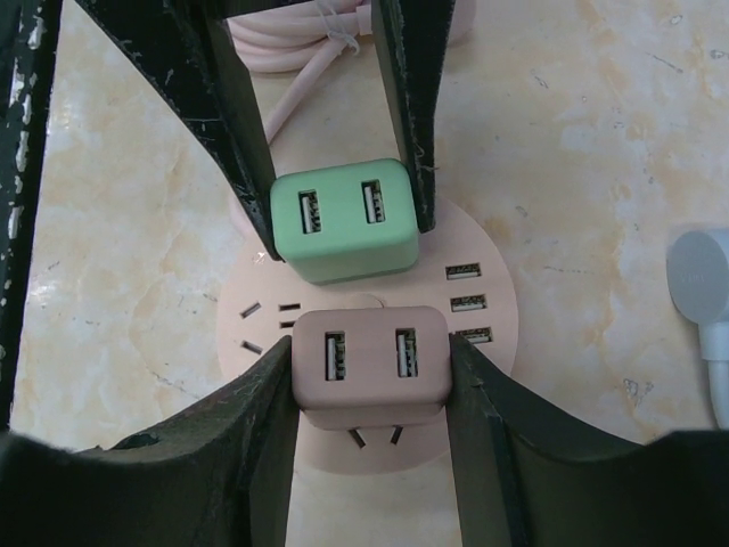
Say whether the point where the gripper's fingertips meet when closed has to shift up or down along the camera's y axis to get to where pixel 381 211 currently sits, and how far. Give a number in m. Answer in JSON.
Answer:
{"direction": "up", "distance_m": 0.039}

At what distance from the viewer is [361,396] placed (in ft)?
0.391

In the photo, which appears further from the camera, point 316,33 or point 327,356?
point 316,33

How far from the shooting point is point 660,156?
208mm

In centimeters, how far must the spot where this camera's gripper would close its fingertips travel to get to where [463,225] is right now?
6.0

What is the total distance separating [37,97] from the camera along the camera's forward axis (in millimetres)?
242

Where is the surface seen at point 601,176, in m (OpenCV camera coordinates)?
(0.104, -0.043, 0.209)

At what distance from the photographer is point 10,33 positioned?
24.7 centimetres

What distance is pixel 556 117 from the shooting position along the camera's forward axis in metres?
0.215

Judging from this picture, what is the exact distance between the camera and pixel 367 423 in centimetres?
13.7

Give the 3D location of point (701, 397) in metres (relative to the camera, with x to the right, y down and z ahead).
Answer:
(0.138, 0.051, 0.192)

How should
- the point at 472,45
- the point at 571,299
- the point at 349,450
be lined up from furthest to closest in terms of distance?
the point at 472,45, the point at 571,299, the point at 349,450

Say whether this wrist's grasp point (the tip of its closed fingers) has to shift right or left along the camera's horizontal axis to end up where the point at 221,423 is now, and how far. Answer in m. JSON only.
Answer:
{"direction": "left", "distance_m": 0.028}

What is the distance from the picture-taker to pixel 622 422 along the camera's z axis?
19.4 centimetres

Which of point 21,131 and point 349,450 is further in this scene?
point 21,131

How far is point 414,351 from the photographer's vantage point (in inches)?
4.88

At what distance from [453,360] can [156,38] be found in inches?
3.89

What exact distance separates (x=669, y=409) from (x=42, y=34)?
0.333m

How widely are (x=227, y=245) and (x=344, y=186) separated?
0.101 metres

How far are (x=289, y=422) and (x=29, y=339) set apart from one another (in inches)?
6.63

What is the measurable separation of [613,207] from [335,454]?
0.153m

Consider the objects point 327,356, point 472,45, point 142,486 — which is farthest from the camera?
point 472,45

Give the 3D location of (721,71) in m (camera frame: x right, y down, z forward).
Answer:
(0.160, -0.091, 0.210)

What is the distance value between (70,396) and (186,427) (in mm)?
173

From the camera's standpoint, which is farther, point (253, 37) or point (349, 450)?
point (253, 37)

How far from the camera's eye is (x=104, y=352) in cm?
22.1

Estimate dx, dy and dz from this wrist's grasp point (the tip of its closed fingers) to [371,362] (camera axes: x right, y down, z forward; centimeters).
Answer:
(-0.3, 0.1, -2.7)
